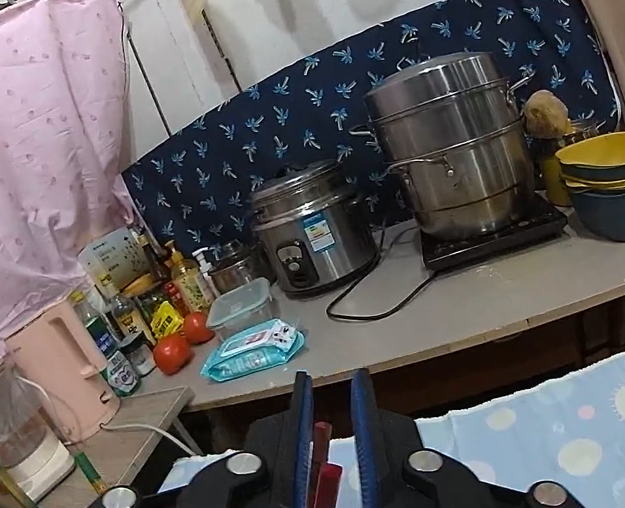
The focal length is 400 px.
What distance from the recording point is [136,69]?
3.897 ft

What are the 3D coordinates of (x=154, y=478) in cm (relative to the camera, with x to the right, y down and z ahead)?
(-25.1, 34.3, 52.7)

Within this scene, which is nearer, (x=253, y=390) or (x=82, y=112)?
(x=253, y=390)

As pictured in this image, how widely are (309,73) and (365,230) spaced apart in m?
0.447

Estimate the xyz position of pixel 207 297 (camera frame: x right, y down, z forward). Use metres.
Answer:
(-0.286, 0.115, 1.075)

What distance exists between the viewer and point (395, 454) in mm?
78

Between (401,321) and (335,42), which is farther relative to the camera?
(335,42)

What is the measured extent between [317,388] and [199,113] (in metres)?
0.957

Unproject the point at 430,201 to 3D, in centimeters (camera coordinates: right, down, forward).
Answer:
(21.3, -9.8, 71.3)

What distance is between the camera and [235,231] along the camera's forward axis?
123.3 centimetres

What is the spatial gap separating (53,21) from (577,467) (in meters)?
1.516

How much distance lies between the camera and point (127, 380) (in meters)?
0.790

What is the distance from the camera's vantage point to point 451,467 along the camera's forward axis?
0.229ft

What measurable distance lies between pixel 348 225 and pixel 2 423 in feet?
2.605

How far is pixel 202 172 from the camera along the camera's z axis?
1160 millimetres

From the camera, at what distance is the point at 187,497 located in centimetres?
6.2

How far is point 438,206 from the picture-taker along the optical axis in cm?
70.8

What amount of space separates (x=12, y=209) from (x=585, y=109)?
4.626 ft

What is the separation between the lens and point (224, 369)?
679 mm

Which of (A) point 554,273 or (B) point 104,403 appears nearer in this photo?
(A) point 554,273

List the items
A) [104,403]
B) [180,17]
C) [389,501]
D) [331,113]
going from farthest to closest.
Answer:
[180,17] → [331,113] → [104,403] → [389,501]

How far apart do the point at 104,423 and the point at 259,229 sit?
1.701 ft

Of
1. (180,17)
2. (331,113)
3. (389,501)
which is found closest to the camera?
(389,501)
